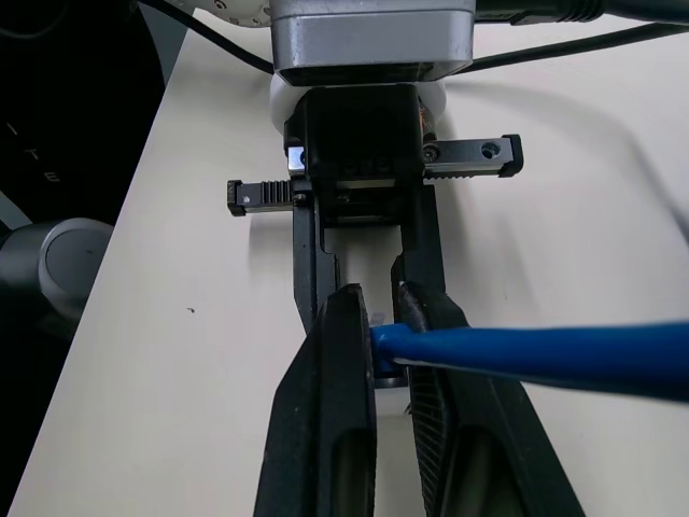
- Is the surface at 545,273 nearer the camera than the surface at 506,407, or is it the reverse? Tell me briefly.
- Closer: the surface at 506,407
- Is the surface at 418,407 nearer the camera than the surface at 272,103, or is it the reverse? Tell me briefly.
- Closer: the surface at 418,407
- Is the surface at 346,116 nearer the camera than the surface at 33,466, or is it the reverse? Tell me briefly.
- Closer: the surface at 346,116
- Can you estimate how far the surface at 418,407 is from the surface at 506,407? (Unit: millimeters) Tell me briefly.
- 20 mm
